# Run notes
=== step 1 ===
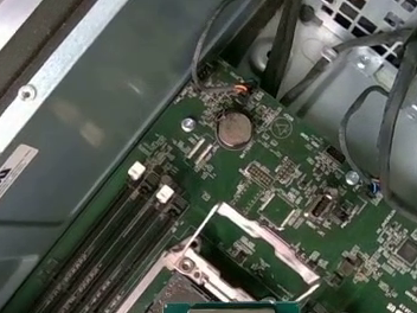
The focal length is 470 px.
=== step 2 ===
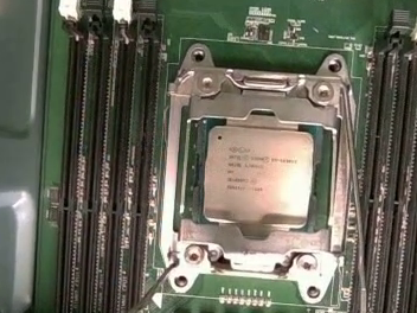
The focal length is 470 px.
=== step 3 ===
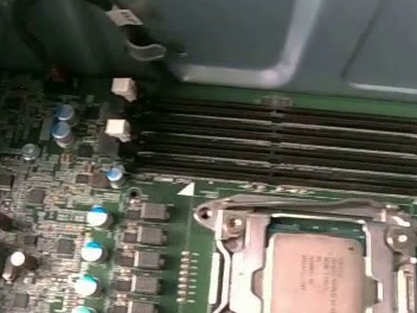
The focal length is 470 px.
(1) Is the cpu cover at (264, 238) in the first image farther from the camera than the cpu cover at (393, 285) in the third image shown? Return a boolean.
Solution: True
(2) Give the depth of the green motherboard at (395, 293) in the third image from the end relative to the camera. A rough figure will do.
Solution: About 263mm.
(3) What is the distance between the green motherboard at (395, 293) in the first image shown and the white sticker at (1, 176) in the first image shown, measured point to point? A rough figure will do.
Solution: About 218mm.
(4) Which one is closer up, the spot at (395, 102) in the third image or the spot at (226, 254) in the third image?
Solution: The spot at (226, 254) in the third image.
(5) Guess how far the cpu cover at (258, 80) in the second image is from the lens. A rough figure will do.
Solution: About 191mm.
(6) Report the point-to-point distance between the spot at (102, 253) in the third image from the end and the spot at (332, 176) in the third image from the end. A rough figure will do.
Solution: About 141mm.
